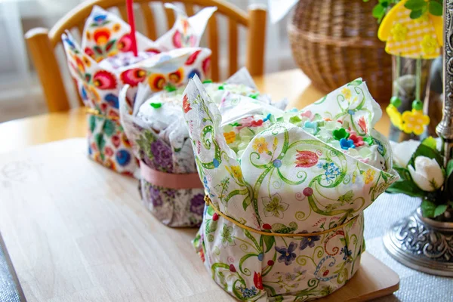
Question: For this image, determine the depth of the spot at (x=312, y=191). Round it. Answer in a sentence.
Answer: The camera is 63cm from the spot at (x=312, y=191).

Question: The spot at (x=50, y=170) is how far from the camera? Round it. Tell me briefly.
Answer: Around 93cm.

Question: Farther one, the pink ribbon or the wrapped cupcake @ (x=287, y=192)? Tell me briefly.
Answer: the pink ribbon

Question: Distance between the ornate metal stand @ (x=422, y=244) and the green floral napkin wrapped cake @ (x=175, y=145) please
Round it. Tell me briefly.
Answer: About 24cm.

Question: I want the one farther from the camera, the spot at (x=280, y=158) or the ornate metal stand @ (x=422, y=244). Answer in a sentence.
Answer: That's the ornate metal stand @ (x=422, y=244).

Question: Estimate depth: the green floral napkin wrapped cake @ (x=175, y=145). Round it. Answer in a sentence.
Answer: That's 75cm.

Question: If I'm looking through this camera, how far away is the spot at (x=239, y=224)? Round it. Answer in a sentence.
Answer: It's about 67cm away.

